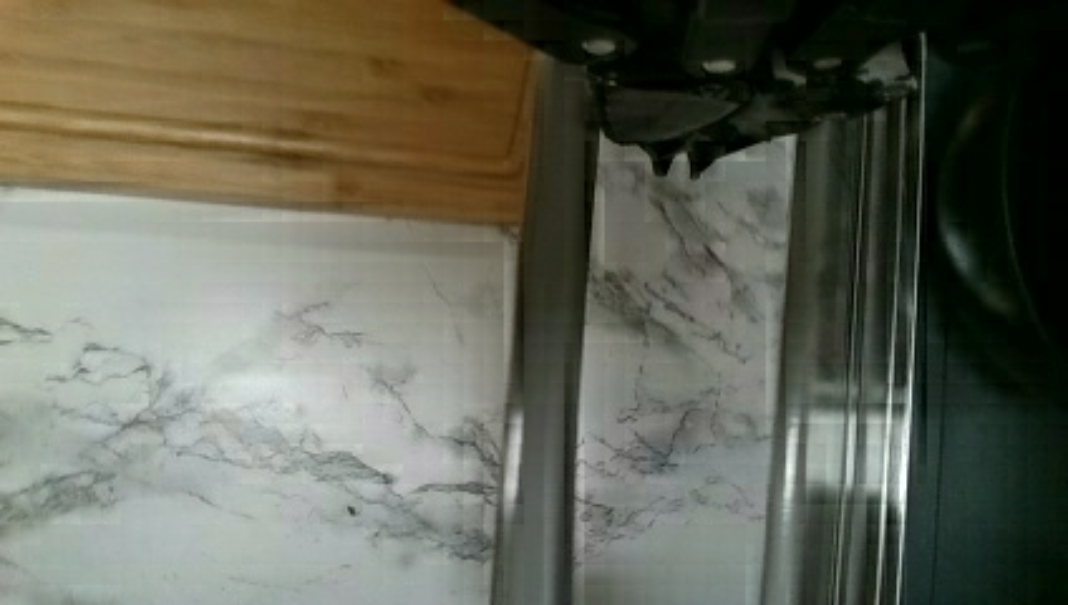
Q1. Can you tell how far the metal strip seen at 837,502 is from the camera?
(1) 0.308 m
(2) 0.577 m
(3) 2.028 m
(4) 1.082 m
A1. (1)

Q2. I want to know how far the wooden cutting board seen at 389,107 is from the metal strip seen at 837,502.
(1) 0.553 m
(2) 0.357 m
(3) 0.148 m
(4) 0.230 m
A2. (4)

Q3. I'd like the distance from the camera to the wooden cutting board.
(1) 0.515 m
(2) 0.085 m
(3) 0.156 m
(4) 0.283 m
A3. (4)

